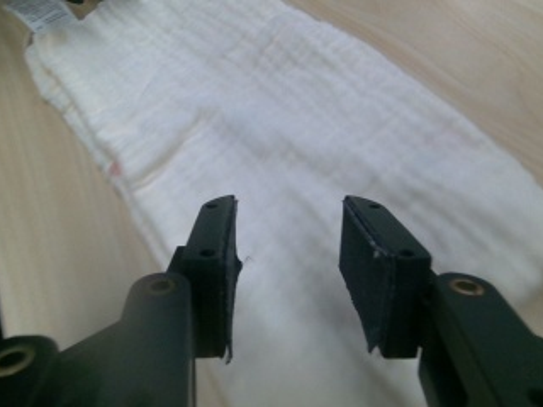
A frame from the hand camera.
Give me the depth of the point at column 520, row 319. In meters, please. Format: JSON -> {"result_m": 0.057}
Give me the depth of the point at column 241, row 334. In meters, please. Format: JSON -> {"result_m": 0.133}
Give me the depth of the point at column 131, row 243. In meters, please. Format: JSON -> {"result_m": 0.159}
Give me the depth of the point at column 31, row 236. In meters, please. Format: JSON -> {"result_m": 0.169}
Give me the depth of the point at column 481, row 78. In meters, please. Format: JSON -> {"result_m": 0.174}
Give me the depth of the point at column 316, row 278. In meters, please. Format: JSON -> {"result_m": 0.140}
